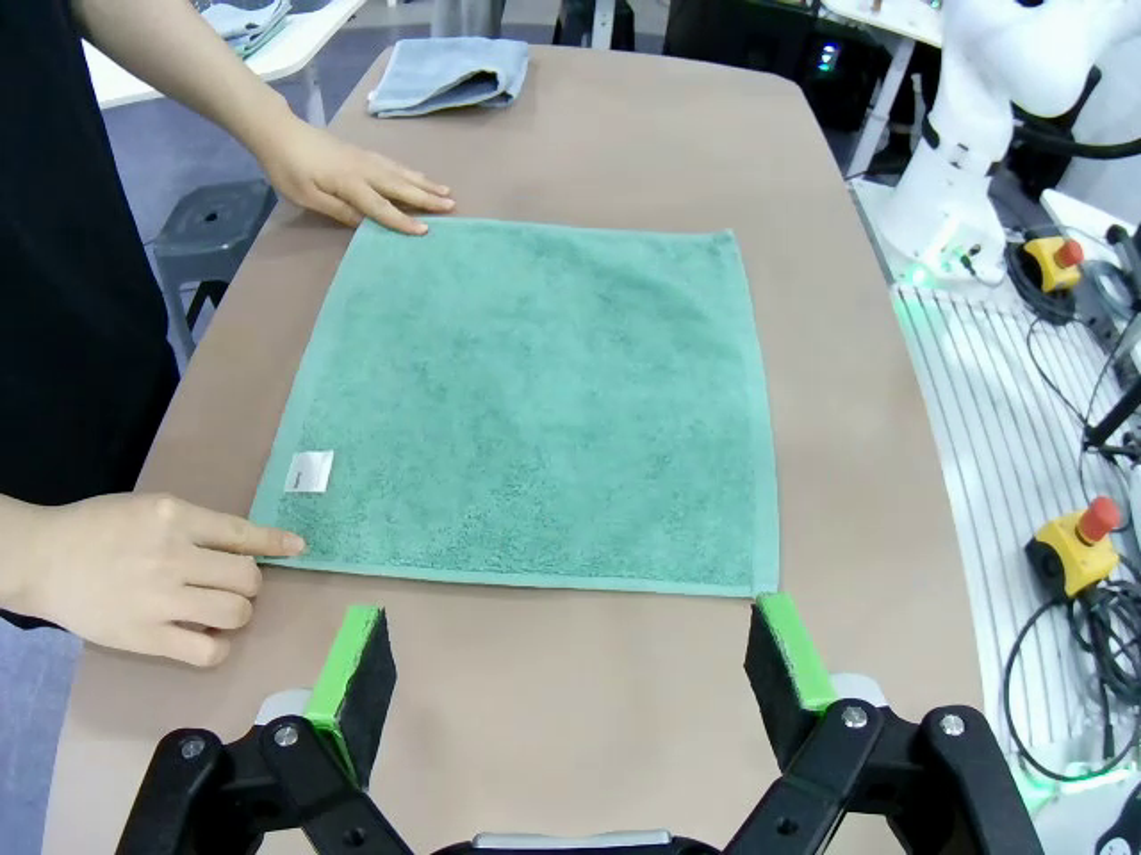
> Tell me how wide the mint green towel near (535, 399) is. (in centimetres) Answer in JSON.
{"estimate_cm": 35}
> Camera distance of the pale blue-grey towel near (444, 77), in centimetres? Answer in JSON.
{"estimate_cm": 69}
